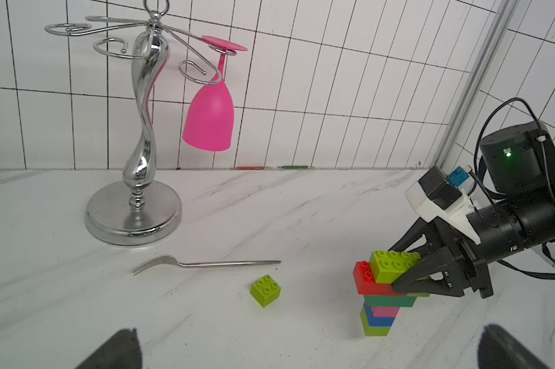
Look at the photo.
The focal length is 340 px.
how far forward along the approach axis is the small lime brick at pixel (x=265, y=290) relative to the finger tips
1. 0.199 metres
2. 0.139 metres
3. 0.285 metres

3

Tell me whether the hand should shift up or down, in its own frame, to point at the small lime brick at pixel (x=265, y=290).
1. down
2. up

1

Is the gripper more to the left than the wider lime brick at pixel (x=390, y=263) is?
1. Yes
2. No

1

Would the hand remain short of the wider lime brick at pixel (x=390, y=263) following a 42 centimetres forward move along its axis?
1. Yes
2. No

2

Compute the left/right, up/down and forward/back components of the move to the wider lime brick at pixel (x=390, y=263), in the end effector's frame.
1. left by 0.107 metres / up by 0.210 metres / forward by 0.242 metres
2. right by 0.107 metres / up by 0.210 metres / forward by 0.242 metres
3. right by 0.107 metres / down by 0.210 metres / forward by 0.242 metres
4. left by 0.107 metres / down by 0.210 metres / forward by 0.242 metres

3

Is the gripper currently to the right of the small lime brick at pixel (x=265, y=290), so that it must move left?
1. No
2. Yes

2

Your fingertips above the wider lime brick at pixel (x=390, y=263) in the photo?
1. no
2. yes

1

